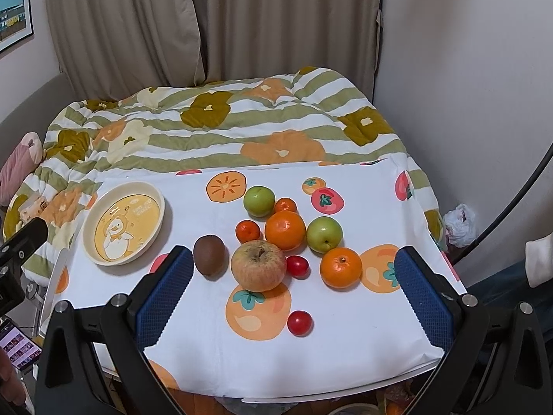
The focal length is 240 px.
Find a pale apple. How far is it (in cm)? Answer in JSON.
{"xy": [257, 265], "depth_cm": 27.8}
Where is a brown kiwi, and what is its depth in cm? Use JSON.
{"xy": [211, 255], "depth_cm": 31.9}
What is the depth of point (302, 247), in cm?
36.7
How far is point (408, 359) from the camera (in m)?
0.224
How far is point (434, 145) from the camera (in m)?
0.897
